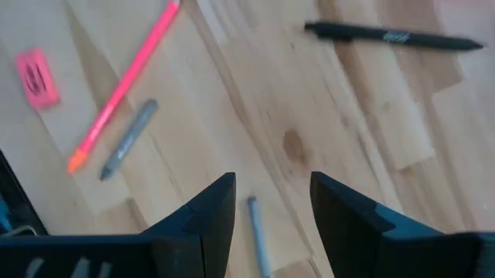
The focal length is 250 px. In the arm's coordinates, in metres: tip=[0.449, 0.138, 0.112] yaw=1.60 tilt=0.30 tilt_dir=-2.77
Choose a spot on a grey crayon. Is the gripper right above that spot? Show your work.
Grey crayon: at (259, 241)
Spot straight below the gripper: (277, 150)
Offset right in the picture ~ -0.015 m
Offset up in the picture ~ -0.085 m
Picture right, in the arm's axes = (cos(yaw), sin(yaw)) = (cos(1.60), sin(1.60)) = (-0.029, 1.000)
Picture up, in the arm's axes = (-sin(yaw), cos(yaw)) = (-1.000, -0.029)
Move = offset right * picture right + offset up * picture up = -0.015 * (-0.029, 1.000) + (-0.085) * (-1.000, -0.029) = (0.085, -0.013) m
Goal = tip + move = (0.449, 0.138) + (0.085, -0.013) = (0.534, 0.125) m
Distance to move = sqrt(0.085**2 + (-0.013)**2) = 0.086 m
Lined up (within 0.02 m)? 0.086 >= 0.02, so no
